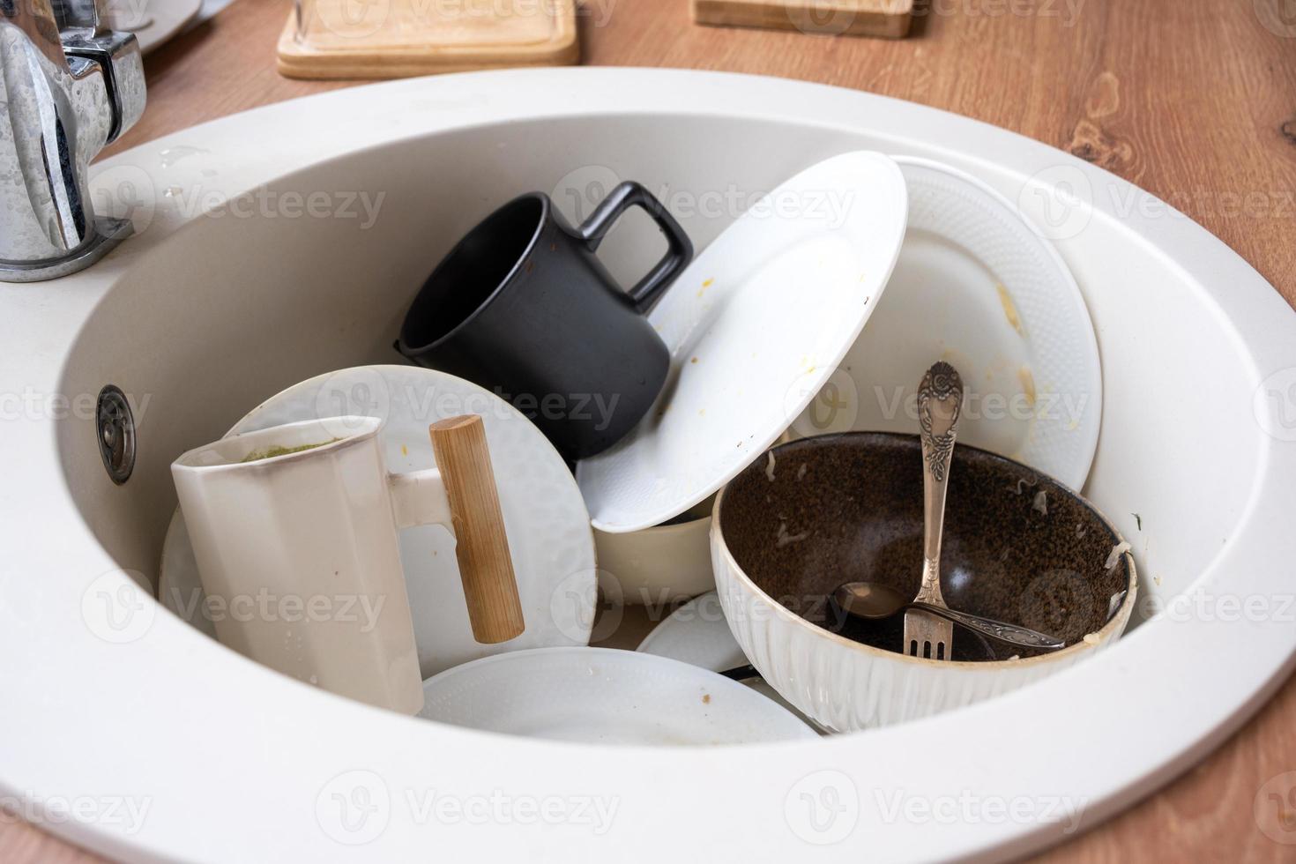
- What distance is the black ceramic mug at pixel (550,317) from the camera at? Round it. Spell it out.
- twenty-five inches
- Which is closer: the white ribbed bowl at pixel (866,667), pixel (1150,10)?
- the white ribbed bowl at pixel (866,667)
- farther from camera: the bowl with brown residue at pixel (882,541) or the white mug with bamboo handle at pixel (339,549)?
- the bowl with brown residue
- From where the camera stands, is the white saucer at pixel (430,548) or pixel (100,703) closer?
- pixel (100,703)
- does pixel (719,198) exceed 20 inches in distance from the camera
- yes
